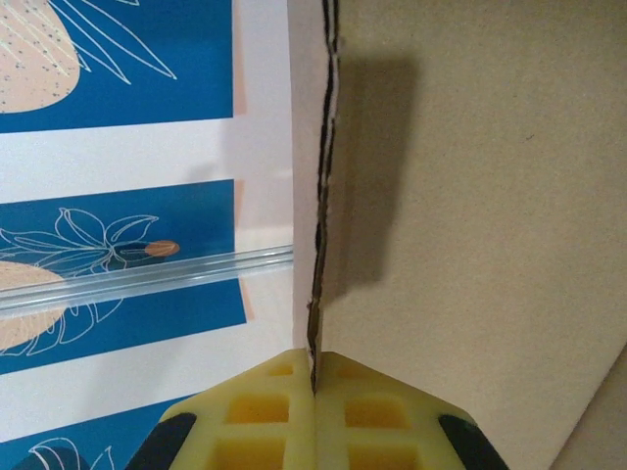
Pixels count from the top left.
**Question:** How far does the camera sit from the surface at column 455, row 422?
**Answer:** 0.06 m.

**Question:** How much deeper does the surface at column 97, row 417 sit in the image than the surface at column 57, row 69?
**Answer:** 0.28 m.

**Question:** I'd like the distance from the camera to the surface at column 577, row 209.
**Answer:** 0.13 m.

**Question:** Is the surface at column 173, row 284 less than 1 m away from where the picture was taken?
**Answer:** Yes.

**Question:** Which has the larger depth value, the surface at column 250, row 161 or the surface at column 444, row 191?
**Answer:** The surface at column 250, row 161.

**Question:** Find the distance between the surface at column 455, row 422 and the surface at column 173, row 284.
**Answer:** 0.77 m.

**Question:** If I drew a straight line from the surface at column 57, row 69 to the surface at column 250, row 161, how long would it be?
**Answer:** 0.25 m.

